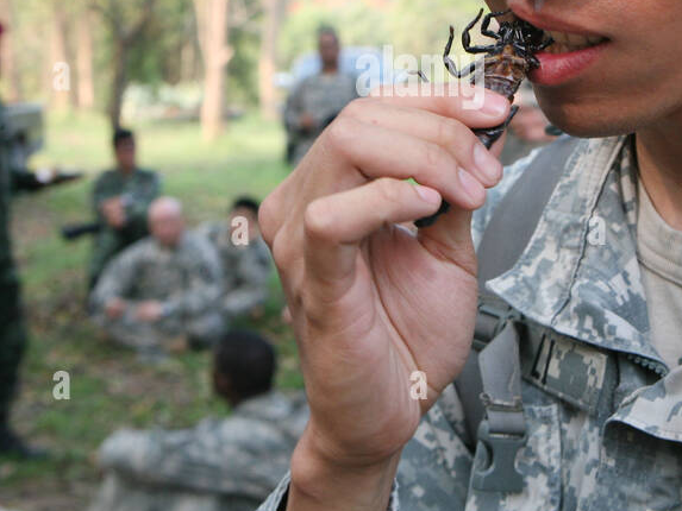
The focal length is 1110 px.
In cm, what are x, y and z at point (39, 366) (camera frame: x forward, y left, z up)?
(947, 245, -89)

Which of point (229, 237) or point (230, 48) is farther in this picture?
point (230, 48)

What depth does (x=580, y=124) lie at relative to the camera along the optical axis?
146 cm

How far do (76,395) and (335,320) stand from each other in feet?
25.0

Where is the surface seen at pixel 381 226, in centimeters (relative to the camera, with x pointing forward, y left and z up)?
(140, -5, 4)

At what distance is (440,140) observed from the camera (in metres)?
1.38

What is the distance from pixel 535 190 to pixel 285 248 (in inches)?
25.0

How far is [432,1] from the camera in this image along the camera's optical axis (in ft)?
118

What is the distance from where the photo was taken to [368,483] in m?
1.60

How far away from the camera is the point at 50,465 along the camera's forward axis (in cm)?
727

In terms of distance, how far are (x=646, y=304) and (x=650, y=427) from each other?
0.24 meters

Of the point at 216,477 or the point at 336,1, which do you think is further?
the point at 336,1

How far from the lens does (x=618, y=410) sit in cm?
163

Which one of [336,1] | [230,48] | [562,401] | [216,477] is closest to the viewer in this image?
[562,401]

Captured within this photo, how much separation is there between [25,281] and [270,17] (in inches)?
961

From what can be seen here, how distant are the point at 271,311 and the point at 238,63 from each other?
27168 millimetres

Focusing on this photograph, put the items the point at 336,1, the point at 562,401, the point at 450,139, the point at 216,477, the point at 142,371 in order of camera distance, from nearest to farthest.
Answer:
the point at 450,139 → the point at 562,401 → the point at 216,477 → the point at 142,371 → the point at 336,1

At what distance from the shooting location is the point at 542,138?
6.18 m

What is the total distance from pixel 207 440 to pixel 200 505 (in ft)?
0.98

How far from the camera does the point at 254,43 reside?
36901mm

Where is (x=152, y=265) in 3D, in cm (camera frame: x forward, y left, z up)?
(963, 158, -7)

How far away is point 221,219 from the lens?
1513 cm
